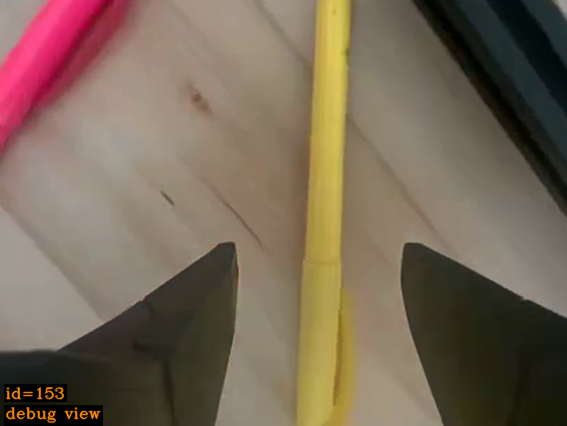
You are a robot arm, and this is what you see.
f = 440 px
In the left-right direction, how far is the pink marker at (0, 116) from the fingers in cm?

left by 8.8 cm

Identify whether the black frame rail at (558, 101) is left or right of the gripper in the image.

right

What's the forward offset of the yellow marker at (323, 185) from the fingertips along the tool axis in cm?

approx. 2.0 cm

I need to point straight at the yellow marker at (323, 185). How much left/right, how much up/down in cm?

right by 0.2 cm / up by 1.3 cm

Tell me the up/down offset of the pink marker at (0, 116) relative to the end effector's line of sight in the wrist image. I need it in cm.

up by 3.2 cm

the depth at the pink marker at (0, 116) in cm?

approx. 12.1 cm

